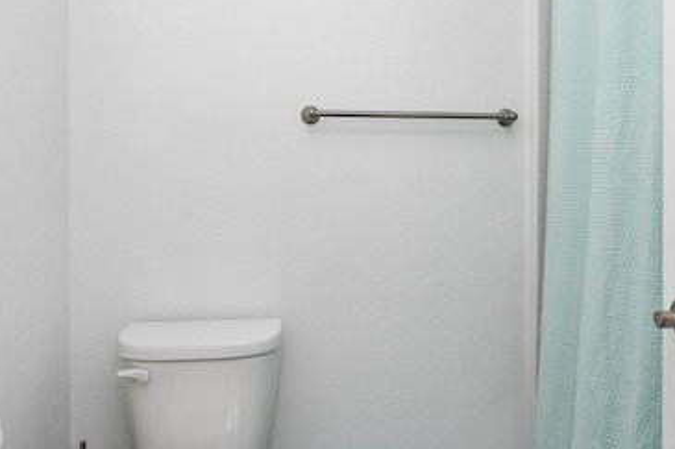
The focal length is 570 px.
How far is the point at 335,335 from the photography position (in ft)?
5.39

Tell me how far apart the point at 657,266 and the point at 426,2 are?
93 cm

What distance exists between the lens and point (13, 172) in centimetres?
121

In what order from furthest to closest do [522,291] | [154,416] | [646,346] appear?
[522,291] > [154,416] > [646,346]

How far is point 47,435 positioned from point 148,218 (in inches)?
22.6

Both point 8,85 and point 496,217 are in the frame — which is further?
point 496,217

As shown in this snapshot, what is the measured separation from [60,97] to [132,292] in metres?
0.54

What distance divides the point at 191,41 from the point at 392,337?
99 centimetres

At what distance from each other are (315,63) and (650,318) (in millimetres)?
1012

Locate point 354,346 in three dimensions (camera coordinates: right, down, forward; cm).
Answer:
(5, 34, 165)

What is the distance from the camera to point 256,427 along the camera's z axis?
147cm

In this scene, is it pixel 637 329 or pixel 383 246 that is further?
pixel 383 246

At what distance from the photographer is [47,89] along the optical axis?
1.36 metres

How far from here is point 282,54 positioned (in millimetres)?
1544

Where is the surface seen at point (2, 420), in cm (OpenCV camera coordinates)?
(-68, 39, 121)

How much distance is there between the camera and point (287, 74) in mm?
1551

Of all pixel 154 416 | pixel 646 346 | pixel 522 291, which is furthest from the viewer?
pixel 522 291

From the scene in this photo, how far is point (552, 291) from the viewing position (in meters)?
1.45

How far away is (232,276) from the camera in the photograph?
1.58m

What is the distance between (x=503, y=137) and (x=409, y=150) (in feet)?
0.92

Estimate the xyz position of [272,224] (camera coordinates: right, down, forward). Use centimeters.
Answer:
(-18, 0, 159)

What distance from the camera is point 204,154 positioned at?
155 centimetres
